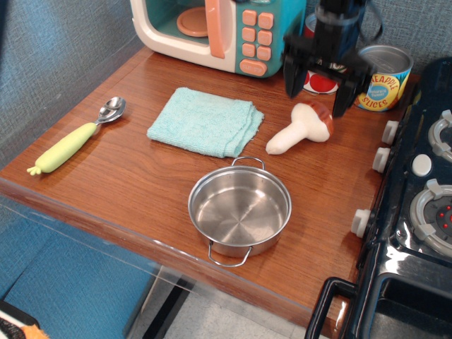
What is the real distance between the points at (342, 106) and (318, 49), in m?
0.065
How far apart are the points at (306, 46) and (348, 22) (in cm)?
5.8
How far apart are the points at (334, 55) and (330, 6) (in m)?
0.047
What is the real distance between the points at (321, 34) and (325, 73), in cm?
4.4
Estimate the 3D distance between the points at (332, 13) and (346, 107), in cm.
9.8
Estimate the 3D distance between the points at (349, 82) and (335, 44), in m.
0.041
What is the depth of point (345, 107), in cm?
44.3
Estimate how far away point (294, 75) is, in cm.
46.2
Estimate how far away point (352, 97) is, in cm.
43.3
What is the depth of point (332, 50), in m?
0.414
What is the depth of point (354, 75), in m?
0.424
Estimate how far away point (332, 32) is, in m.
0.402
